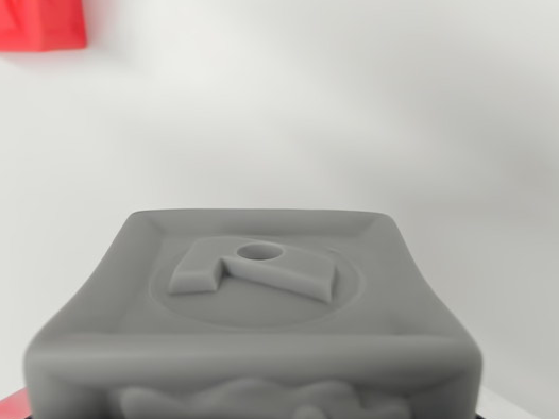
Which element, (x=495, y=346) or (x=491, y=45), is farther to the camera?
(x=495, y=346)

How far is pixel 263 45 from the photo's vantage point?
25.0 centimetres

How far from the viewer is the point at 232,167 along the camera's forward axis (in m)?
0.267

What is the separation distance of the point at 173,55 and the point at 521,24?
0.160m

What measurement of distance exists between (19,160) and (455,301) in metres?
0.235

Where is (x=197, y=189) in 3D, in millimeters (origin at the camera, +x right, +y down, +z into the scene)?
(-42, -10, 270)

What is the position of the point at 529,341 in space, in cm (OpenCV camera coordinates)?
(13.6, 7.2, 29.8)

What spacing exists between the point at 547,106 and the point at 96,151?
0.219 metres

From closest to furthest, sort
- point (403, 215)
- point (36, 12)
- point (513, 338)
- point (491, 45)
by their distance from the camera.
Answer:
point (36, 12) < point (491, 45) < point (403, 215) < point (513, 338)

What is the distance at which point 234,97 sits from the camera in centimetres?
25.7

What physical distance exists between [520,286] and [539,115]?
9.0 centimetres

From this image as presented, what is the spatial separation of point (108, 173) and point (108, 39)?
0.064m

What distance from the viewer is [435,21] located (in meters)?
0.248

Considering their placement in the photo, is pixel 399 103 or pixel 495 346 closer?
pixel 399 103

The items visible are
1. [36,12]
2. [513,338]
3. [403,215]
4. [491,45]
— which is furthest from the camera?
[513,338]

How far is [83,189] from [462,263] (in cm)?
19.8

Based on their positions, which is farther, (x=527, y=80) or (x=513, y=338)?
(x=513, y=338)

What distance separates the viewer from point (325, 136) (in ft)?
0.862

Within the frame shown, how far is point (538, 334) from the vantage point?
29.6 centimetres

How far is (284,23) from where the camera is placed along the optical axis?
247mm

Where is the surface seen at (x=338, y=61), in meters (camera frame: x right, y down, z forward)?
(0.028, -0.070, 0.252)

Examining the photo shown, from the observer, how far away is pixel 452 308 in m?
0.291

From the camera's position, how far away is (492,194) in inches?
10.73
